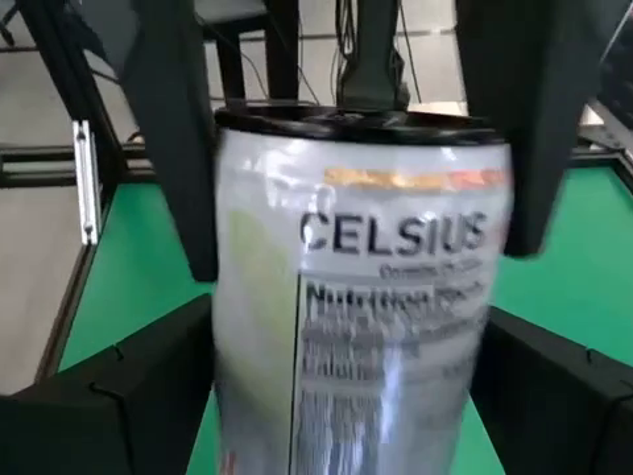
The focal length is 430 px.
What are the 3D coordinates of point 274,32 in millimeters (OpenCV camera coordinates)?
(-90, -438, 904)

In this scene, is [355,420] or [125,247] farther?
[125,247]

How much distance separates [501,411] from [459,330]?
0.02 meters

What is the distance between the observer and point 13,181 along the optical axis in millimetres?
585

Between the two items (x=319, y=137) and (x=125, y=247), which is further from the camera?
(x=125, y=247)

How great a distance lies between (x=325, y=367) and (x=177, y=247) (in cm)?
49.1

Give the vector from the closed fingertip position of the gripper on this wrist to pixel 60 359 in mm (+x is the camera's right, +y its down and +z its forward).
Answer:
(-268, 106, 310)

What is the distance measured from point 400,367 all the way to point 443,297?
0.01 meters

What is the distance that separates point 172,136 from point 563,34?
74mm

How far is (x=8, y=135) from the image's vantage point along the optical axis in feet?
6.32

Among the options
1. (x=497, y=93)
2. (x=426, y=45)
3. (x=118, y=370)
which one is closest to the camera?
(x=118, y=370)

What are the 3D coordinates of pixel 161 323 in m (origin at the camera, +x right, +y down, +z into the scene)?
(-0.031, 0.017, 0.083)

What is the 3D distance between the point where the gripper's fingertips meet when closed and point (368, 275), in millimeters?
43

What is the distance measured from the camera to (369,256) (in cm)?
6.7

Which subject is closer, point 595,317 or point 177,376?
point 177,376

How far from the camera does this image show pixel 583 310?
496 mm

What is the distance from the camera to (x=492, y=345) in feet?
0.29

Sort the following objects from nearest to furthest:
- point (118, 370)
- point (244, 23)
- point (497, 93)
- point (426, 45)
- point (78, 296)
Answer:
point (118, 370) → point (497, 93) → point (78, 296) → point (244, 23) → point (426, 45)

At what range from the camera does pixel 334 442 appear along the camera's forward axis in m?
0.07

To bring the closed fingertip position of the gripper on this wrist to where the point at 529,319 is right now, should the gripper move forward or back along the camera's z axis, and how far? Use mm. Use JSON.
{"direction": "forward", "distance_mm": 376}

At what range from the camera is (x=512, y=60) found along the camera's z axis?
0.09m

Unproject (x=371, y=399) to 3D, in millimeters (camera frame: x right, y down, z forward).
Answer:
(9, 28, 74)

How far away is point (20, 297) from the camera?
4.609 feet

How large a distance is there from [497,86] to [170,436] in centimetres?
9.8

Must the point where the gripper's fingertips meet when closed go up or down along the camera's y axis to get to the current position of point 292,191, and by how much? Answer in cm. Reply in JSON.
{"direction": "up", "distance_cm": 2.6}

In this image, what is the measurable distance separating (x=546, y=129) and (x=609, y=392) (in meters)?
0.05

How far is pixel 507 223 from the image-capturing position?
0.266 feet
